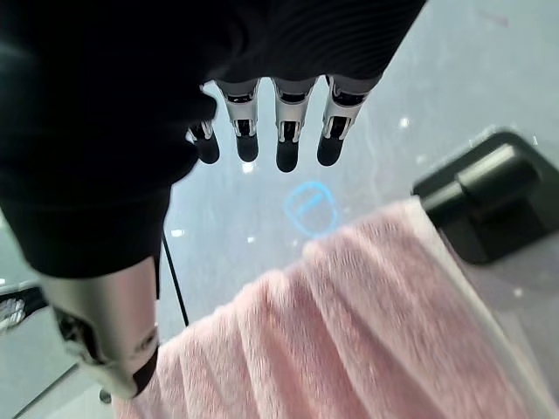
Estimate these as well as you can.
[request] If I'm looking through this camera, how far away is point (364, 270)?
[A] 121mm
[B] 180mm
[C] 267mm
[reply] [B]
[request] What is the depth value of point (82, 350)?
[A] 64mm
[B] 116mm
[reply] [A]
[request] Estimate, in the real 3D scene, the distance from point (351, 349) to point (264, 202).
[A] 140mm
[B] 202mm
[C] 97mm
[reply] [B]
[request] distance from camera to point (134, 278)?
[A] 62mm
[B] 89mm
[reply] [A]
